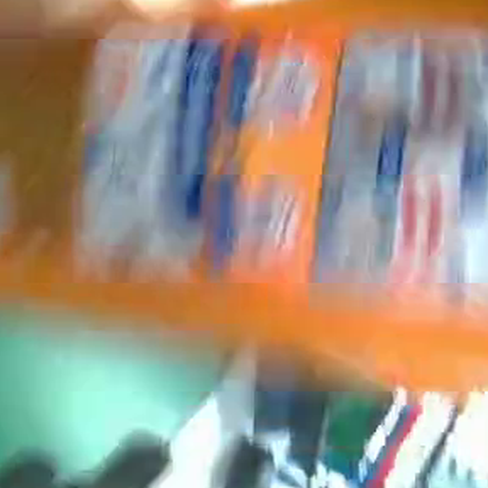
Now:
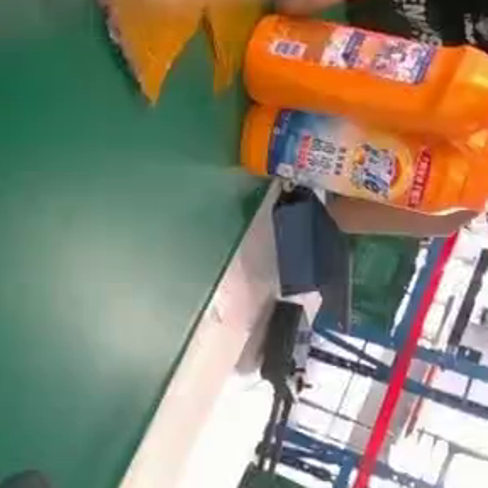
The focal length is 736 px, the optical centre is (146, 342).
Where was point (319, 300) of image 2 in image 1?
[289, 442]
